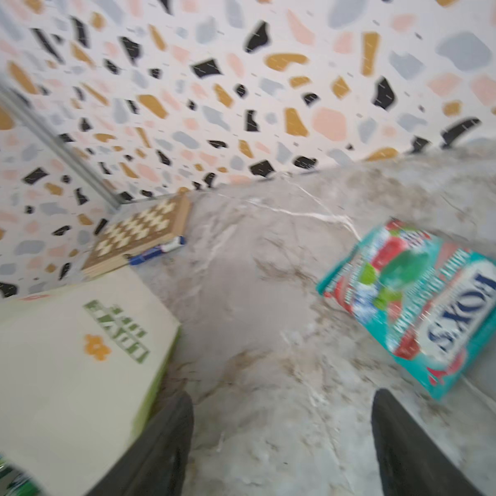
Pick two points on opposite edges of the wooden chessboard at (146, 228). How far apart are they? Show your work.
Real size ≈ 25.0 cm
Edges: (86, 260), (189, 207)
Size in the image = √((189 - 86)² + (260 - 207)²) = 116 px
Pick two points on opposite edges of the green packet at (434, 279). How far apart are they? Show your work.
Real size ≈ 14.0 cm
Edges: (376, 226), (493, 333)
Size in the image = √((493 - 376)² + (333 - 226)²) = 159 px
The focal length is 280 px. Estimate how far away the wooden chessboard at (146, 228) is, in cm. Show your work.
Distance = focal length × real size / size in the image = 280 × 25.0 / 116 = 60.3 cm
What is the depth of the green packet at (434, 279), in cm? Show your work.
Distance = focal length × real size / size in the image = 280 × 14.0 / 159 = 24.7 cm
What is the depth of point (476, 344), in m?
0.210
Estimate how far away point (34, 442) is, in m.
0.156
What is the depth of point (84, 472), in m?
0.164
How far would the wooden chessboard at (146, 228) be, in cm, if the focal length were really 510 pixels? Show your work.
Distance = focal length × real size / size in the image = 510 × 25.0 / 116 = 109.9 cm
